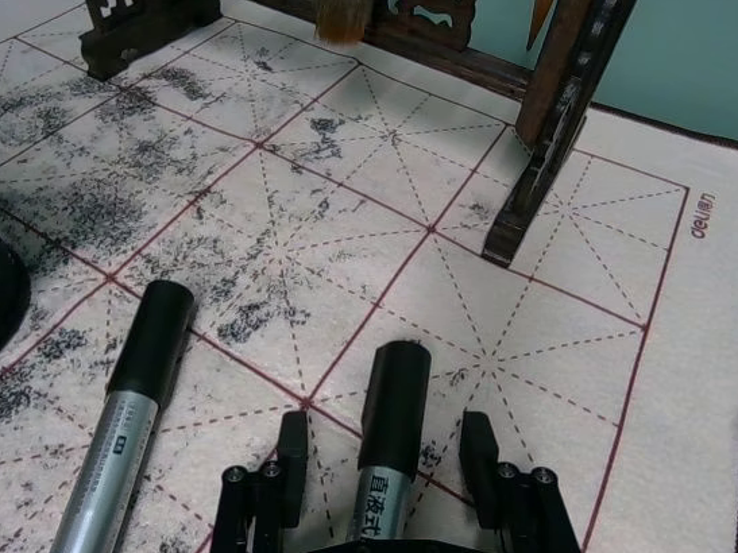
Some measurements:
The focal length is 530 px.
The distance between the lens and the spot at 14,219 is 0.234 meters.
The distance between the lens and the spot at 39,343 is 0.199 meters.
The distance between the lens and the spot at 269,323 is 0.210 meters.
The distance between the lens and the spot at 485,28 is 0.298 meters.
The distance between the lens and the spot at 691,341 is 0.214 meters.
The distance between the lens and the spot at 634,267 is 0.238 meters.
